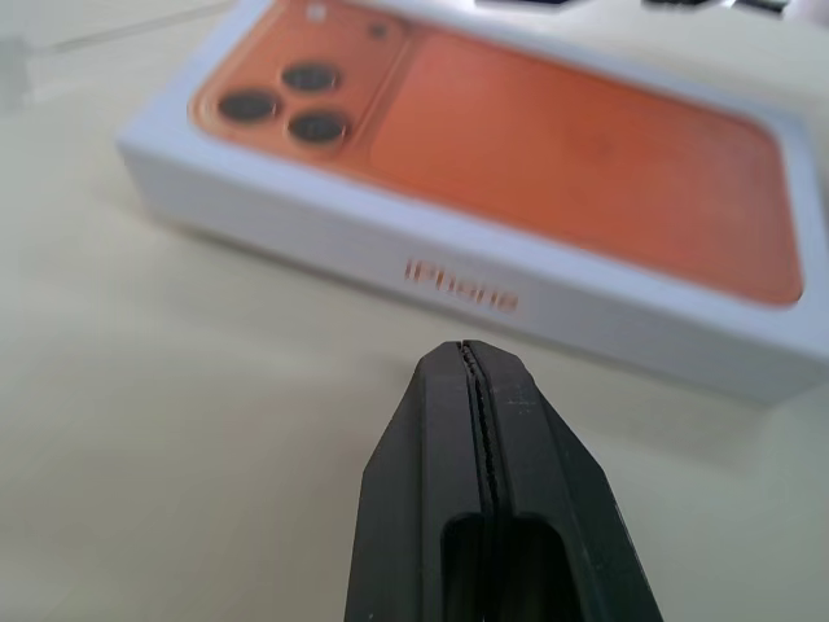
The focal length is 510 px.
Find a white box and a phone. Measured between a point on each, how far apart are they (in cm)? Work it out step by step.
White box: pixel (551, 290), depth ~ 11.4 cm
Phone: pixel (280, 93), depth ~ 12.6 cm
Offset in the image plane ~ 8.0 cm
Depth offset = 12.6 - 11.4 = 1.2 cm
Straight-line distance = sqrt(offset in the image plane**2 + depth offset**2) = sqrt(8.0**2 + 1.2**2) = 8.1 cm
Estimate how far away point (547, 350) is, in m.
0.129
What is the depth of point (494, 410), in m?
0.070
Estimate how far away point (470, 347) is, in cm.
8.8
